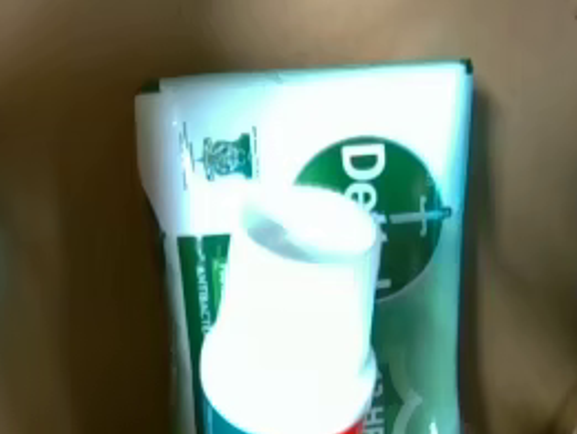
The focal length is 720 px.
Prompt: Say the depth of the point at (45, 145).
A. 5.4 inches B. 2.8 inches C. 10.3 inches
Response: A. 5.4 inches

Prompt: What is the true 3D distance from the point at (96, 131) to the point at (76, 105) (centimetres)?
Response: 0.6 centimetres.

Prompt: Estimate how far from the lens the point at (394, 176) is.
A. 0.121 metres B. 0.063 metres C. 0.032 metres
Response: A. 0.121 metres

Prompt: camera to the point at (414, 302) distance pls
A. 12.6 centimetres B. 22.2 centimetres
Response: A. 12.6 centimetres

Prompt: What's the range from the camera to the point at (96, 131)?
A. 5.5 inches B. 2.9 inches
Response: A. 5.5 inches

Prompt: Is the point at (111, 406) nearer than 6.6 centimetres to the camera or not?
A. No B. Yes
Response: A. No

